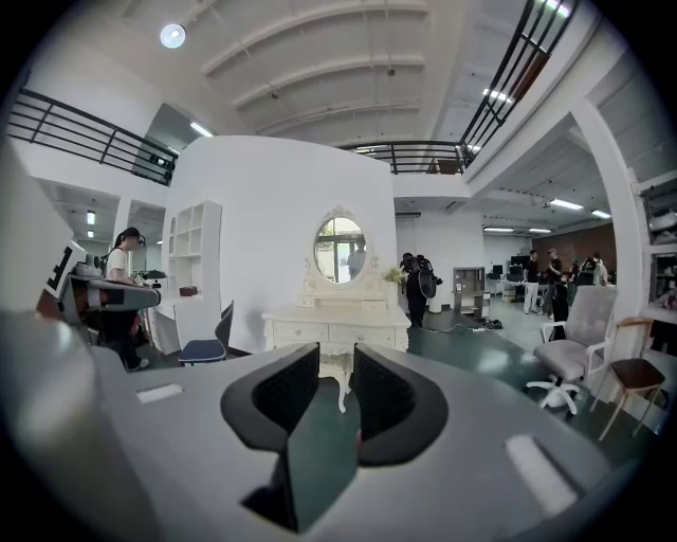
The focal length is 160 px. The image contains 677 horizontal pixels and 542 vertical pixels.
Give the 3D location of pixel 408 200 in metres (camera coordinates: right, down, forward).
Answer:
(1.500, -1.351, 3.016)

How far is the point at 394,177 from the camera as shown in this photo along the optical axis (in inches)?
111.73

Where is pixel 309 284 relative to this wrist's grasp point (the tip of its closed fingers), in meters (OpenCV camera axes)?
(-0.243, 0.118, 1.355)

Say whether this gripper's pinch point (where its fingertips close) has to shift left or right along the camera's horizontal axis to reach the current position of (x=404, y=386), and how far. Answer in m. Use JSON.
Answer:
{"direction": "right", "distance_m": 0.037}

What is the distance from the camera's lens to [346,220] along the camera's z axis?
1426 mm

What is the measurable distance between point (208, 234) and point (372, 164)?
203.0cm

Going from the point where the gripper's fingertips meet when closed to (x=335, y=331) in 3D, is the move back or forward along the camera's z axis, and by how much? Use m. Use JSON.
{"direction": "forward", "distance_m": 0.853}

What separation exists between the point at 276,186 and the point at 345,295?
133.6 cm

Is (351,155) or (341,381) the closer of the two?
(341,381)

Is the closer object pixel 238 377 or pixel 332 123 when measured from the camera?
pixel 238 377

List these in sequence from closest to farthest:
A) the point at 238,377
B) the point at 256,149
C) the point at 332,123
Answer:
the point at 238,377, the point at 256,149, the point at 332,123

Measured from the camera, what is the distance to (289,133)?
436.1 cm

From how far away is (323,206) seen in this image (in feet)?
4.746

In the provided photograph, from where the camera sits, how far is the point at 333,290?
141.8 centimetres

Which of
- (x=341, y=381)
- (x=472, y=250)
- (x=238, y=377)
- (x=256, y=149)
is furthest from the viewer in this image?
(x=472, y=250)

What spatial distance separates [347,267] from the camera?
1429mm

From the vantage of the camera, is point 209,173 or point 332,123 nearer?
point 209,173

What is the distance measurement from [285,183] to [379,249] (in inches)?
46.34

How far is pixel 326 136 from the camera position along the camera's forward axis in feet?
14.318

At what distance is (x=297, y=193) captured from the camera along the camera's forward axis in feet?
4.931

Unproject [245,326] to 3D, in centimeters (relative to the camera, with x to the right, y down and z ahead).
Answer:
(-107.0, 72.0, 168.1)

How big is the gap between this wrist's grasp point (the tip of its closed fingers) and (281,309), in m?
1.271

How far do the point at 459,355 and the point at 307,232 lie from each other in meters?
2.385

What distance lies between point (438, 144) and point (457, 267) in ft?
9.898

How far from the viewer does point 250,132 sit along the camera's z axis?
4.045m

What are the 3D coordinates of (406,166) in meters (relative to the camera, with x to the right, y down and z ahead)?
(1.474, -2.078, 2.886)

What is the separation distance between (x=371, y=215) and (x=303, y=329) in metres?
1.089
